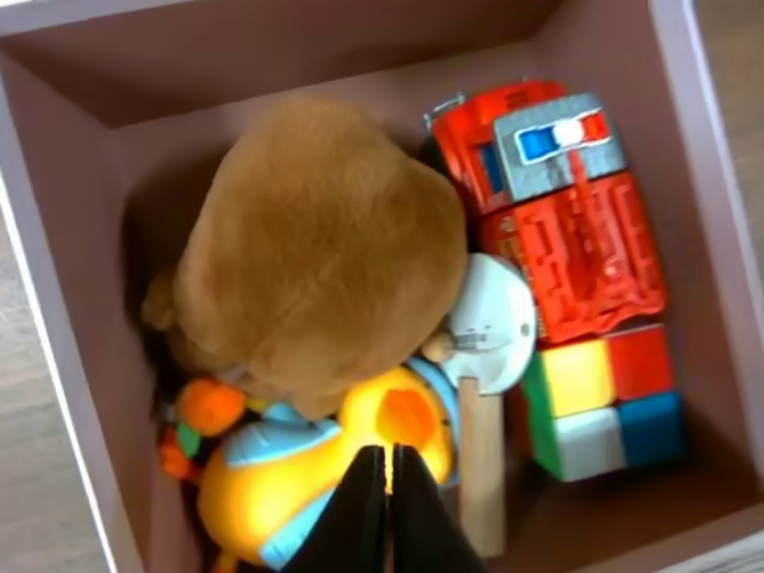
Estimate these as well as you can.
Trimming the image upward from its lower edge, which of the wooden handle or the brown plush is the first to be trimmed off? -> the wooden handle
Going by the picture, should the red fire truck be shifted left or right to make it more off-centre? -> right
If you extend the line from the colour cube seen at [600, 405] through the brown plush beyond the brown plush, does it keep heading left or right horizontally? -> left
Would a person facing the camera see the red fire truck to the right of the brown plush? -> no
Suppose the colour cube seen at [600, 405] gets nudged to the left in the picture; would it end up more centred? -> yes
